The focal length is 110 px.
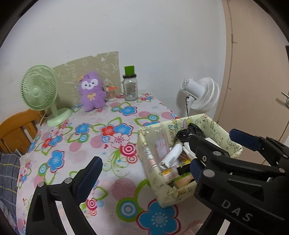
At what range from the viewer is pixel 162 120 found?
431mm

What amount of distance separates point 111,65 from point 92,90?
20.4 centimetres

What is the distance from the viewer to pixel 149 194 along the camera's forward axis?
210 mm

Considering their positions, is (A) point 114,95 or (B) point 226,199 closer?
(B) point 226,199

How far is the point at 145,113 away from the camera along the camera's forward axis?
0.482 meters

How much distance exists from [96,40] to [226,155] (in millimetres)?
714

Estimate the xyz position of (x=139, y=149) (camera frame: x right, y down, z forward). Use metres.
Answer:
(-0.014, 0.052, 0.248)

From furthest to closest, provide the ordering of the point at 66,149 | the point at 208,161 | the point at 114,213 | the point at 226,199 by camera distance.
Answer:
the point at 66,149 → the point at 114,213 → the point at 208,161 → the point at 226,199

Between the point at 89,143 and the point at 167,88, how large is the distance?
2.197 ft

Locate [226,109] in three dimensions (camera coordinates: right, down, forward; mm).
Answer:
(886, -189, 981)

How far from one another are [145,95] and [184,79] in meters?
0.318

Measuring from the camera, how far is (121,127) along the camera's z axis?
40.3 centimetres

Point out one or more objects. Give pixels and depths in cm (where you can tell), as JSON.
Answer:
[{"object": "small jar", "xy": [111, 93], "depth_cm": 58.3}, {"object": "white floor fan", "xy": [200, 94], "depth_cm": 68.8}, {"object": "green desk fan", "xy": [41, 90]}, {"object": "wooden chair", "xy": [16, 128]}, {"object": "flowered table", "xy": [112, 144], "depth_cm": 33.5}, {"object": "pale yellow patterned box", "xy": [233, 141]}]

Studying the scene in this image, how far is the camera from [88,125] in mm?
422

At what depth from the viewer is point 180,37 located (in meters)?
0.583

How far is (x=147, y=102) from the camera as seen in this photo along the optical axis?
0.565 m

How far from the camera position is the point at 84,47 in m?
0.436

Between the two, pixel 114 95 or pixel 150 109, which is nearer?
pixel 150 109
